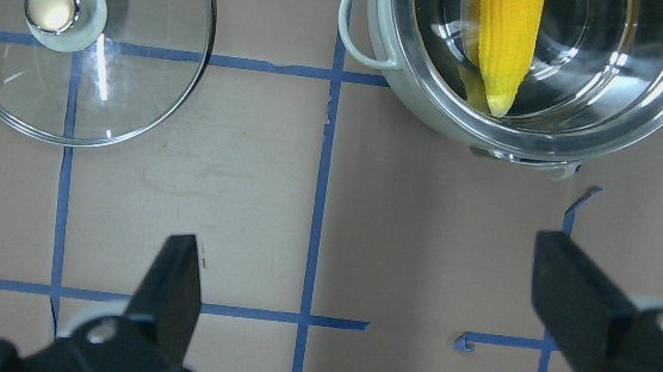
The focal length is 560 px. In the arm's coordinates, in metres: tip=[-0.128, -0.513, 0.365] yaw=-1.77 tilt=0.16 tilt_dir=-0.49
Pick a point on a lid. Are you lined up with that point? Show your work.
Lid: pixel (80, 19)
Spot straight below the gripper: (328, 133)
Gap right in the picture ≈ -0.205 m
Gap up in the picture ≈ 0.101 m
Picture right, in the arm's axes = (cos(yaw), sin(yaw)) = (cos(-1.77), sin(-1.77)) = (-0.198, -0.980)
Picture up, in the arm's axes = (-sin(yaw), cos(yaw)) = (0.980, -0.198)
Move = gap right × picture right + gap up × picture up = -0.205 × (-0.198, -0.980) + 0.101 × (0.980, -0.198) = (0.140, 0.181) m
New position = tip + move = (-0.128, -0.513) + (0.140, 0.181) = (0.012, -0.332) m
Length of the move = √(0.140² + 0.181²) = 0.229 m
Lined up (within 0.02 m)? 0.229 ≥ 0.02, so no
